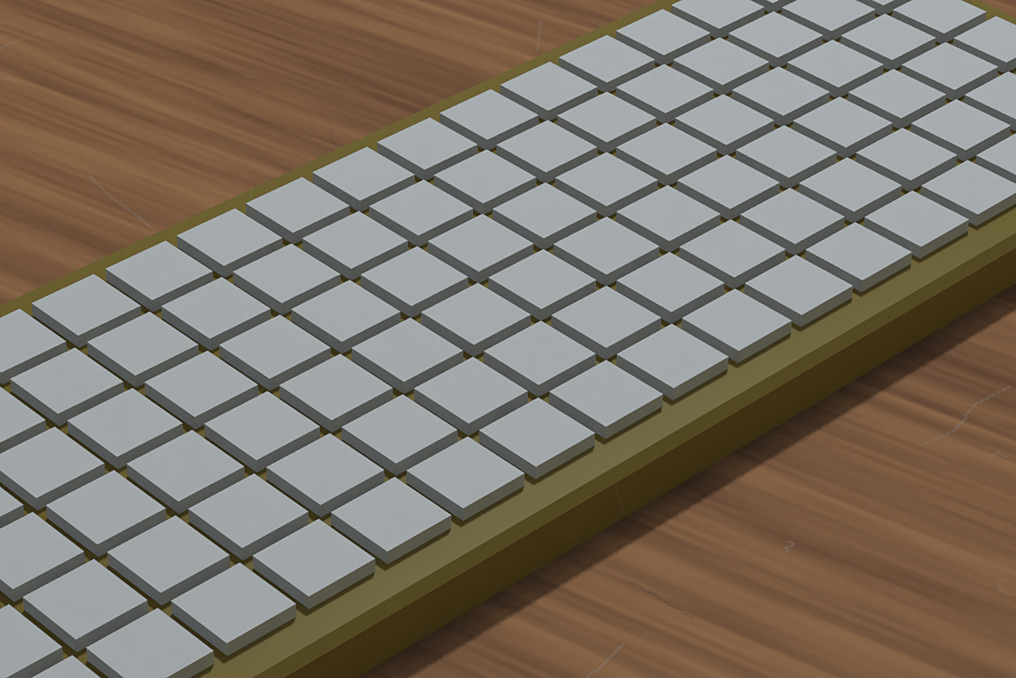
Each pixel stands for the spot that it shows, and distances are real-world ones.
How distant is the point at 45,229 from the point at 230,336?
0.080 meters

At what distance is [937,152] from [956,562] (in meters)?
0.126

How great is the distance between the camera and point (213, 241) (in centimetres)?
63.6

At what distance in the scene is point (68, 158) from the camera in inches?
27.41

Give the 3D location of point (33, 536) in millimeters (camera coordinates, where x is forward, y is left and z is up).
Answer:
(554, 88, -37)

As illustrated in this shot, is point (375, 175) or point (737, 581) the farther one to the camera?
point (375, 175)

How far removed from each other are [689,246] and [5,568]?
170mm

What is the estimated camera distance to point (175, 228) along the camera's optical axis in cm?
64.6

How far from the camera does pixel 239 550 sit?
553 millimetres

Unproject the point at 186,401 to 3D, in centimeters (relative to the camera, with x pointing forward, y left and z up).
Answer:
(58.9, 6.3, -1.2)

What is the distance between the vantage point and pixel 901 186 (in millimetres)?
658

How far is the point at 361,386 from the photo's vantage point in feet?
1.948

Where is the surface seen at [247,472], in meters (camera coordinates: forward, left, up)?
(0.575, 0.050, -0.026)

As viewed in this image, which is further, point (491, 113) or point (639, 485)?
point (491, 113)

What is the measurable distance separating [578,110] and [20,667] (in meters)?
0.218

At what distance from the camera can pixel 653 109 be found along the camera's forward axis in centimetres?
68.5

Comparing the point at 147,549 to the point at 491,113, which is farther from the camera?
the point at 491,113

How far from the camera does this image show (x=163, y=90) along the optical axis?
723 millimetres

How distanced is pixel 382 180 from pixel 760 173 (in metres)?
0.084

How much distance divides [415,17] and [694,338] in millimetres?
177

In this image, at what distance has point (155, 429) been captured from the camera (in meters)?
0.581
